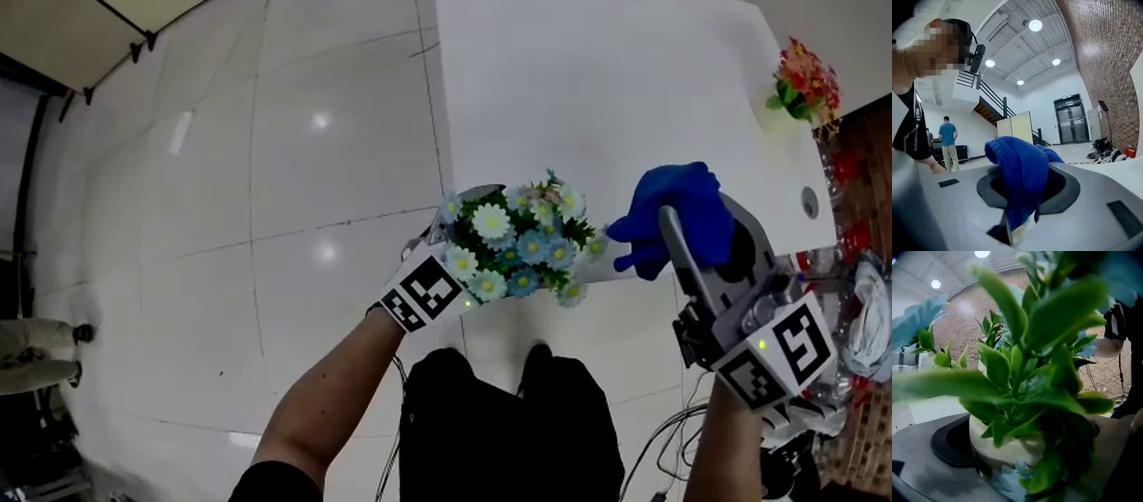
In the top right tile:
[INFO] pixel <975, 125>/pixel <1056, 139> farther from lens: pixel <1056, 139>
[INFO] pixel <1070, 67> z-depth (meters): 3.87
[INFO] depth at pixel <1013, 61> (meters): 4.48
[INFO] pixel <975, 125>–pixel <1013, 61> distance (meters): 5.15
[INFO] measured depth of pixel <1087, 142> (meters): 3.49
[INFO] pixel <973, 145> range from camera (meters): 4.04
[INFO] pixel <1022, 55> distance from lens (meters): 3.99
